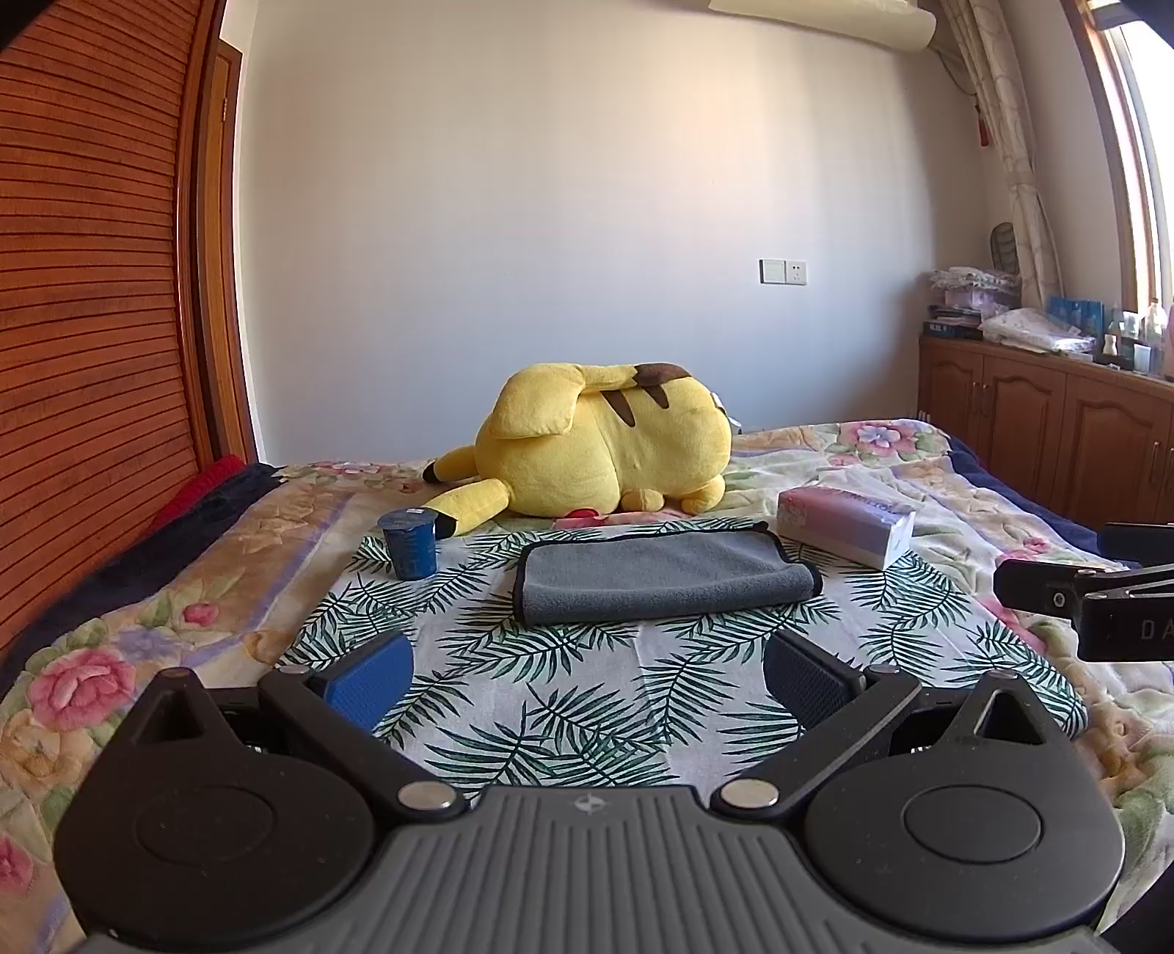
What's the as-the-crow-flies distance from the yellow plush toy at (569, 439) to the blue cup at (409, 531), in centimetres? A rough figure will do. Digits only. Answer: 29
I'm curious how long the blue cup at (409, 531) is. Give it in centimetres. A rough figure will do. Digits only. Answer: 8
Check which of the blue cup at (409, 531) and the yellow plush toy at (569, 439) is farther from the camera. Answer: yellow plush toy
